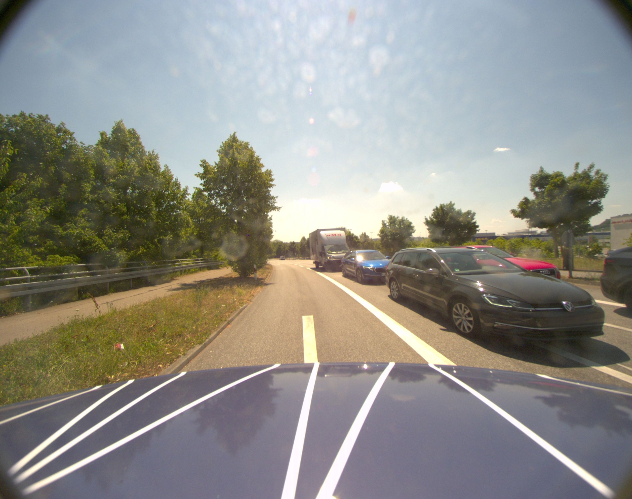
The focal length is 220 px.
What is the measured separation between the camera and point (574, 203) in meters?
18.0

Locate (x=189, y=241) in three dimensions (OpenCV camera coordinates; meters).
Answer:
(-11.97, -0.95, 20.77)

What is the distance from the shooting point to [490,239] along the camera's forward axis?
4432cm

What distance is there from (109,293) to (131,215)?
431 cm

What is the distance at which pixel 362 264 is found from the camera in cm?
990

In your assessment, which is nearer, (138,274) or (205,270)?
(138,274)

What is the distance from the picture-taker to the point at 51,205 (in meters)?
7.58

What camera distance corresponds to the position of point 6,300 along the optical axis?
5.55m

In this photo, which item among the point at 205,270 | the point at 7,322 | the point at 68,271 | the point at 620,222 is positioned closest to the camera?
the point at 7,322

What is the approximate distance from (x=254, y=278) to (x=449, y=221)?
31.0m

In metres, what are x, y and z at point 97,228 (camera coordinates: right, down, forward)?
(-9.73, -1.03, 9.83)

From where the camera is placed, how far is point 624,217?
7109 cm

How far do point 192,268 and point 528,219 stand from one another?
31.1m

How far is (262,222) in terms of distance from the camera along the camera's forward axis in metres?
14.2

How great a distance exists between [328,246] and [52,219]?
13.6m

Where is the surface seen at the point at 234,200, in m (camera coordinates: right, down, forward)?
(-4.71, -2.89, 12.60)

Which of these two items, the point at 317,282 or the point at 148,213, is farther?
the point at 148,213

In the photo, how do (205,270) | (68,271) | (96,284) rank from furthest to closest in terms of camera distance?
1. (205,270)
2. (96,284)
3. (68,271)

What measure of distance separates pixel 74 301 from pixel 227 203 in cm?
814

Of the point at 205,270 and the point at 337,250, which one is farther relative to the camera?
the point at 205,270

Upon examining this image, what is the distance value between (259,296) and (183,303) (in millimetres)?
2579

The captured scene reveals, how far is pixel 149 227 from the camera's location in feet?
36.6

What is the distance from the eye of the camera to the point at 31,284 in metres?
6.50
